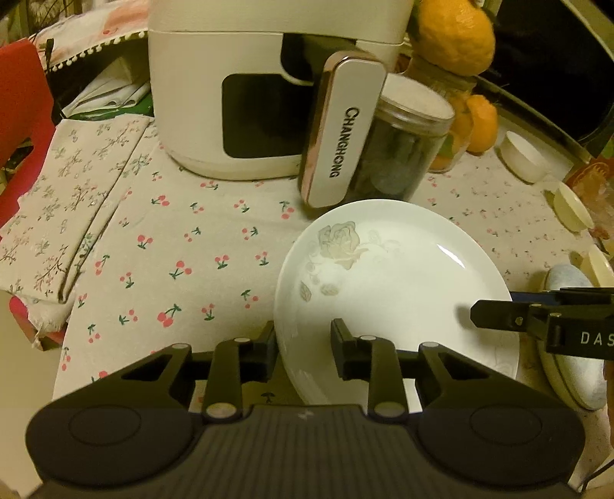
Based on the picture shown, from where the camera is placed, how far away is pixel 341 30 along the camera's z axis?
0.479 ft

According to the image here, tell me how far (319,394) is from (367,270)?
0.094 meters

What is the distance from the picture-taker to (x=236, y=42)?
0.138m

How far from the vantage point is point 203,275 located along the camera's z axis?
0.641 ft

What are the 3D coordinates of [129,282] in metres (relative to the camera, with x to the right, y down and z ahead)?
(-0.128, 0.016, 0.181)

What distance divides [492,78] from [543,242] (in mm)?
270

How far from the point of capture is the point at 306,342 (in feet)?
0.499

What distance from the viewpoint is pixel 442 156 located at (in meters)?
0.297

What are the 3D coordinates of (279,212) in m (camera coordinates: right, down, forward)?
(-0.021, -0.040, 0.237)

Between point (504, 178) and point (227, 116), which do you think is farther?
point (504, 178)

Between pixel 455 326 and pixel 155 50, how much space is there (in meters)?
0.302

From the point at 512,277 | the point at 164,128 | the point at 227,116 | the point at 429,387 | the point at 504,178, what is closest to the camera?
the point at 429,387

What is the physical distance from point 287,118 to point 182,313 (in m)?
0.159

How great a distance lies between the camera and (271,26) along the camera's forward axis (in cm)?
13.3

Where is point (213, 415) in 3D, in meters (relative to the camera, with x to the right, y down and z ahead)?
(-0.021, 0.036, 0.056)

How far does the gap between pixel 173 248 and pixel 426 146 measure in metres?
0.197

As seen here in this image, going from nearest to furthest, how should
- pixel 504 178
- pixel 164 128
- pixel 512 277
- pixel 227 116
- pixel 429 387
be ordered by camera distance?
pixel 429 387
pixel 227 116
pixel 164 128
pixel 512 277
pixel 504 178

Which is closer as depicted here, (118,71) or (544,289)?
(544,289)

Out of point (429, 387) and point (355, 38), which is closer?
point (429, 387)

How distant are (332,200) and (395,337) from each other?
108 mm

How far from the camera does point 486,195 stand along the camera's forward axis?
325mm

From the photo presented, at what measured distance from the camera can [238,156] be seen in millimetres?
219

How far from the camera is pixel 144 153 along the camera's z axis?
1.010 feet
